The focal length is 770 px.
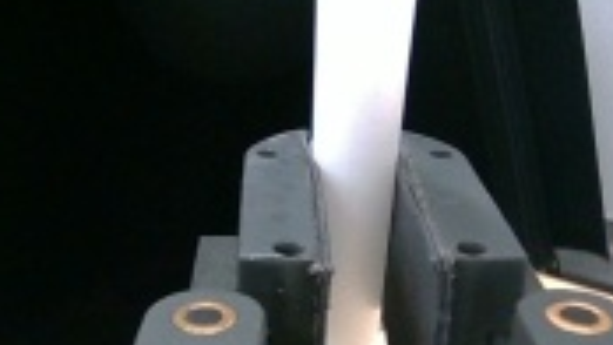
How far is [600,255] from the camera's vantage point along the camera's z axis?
1.637m

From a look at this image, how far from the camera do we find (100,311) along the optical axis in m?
1.476

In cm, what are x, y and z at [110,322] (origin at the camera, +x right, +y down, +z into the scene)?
(-38.3, 29.2, 149.3)

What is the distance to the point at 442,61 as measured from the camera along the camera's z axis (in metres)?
1.685

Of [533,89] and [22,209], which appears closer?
[22,209]

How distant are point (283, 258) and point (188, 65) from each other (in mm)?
1446

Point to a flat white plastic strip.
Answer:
(361, 79)

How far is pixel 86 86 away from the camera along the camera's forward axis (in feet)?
4.583

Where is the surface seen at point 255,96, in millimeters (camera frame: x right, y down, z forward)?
(-106, -157, 1575)

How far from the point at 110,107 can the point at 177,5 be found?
0.237m

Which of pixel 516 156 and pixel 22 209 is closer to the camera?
pixel 22 209

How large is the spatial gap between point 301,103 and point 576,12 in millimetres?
578

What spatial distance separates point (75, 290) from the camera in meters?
1.442

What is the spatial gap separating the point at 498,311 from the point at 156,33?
143.0 centimetres

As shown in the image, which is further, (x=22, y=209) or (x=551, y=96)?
(x=551, y=96)

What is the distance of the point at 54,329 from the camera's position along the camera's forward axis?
1.434 m

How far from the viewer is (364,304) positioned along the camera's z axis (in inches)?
4.22

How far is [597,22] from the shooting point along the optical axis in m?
1.778
